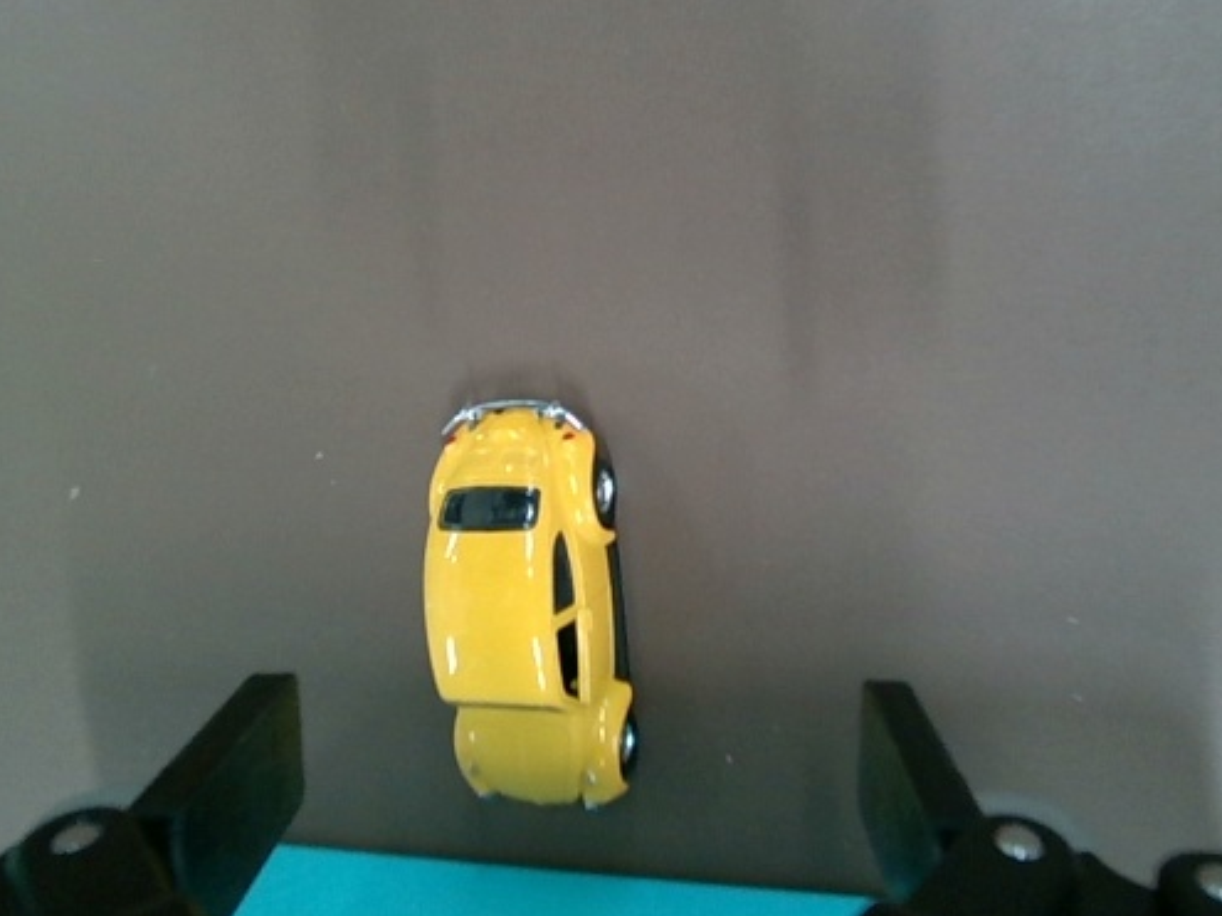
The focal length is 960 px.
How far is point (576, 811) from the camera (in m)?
0.267
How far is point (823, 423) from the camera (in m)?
0.235
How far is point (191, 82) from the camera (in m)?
0.271
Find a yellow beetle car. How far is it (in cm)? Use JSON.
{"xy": [524, 603], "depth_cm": 22.1}
